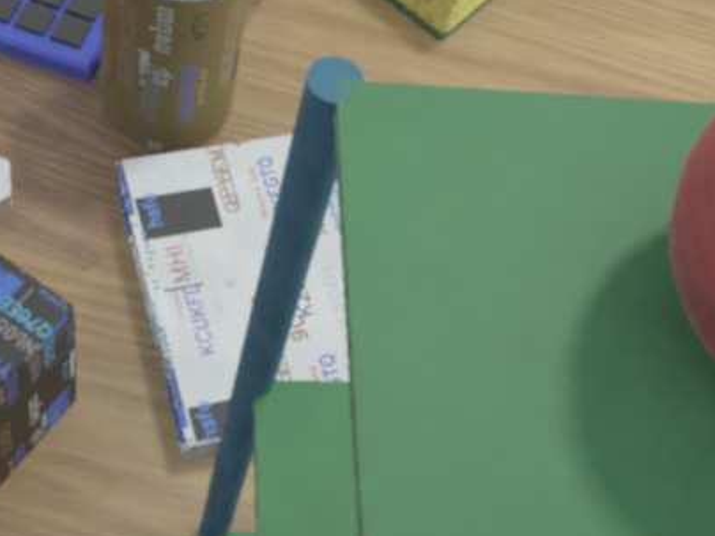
the spot at pixel (473, 108) z distance from camera ... 27.2cm.
the spot at pixel (142, 57) z distance from camera ... 56.6cm.
the can at (172, 13) z distance from camera ... 53.7cm.
the spot at pixel (27, 446) z distance from camera ... 53.7cm.
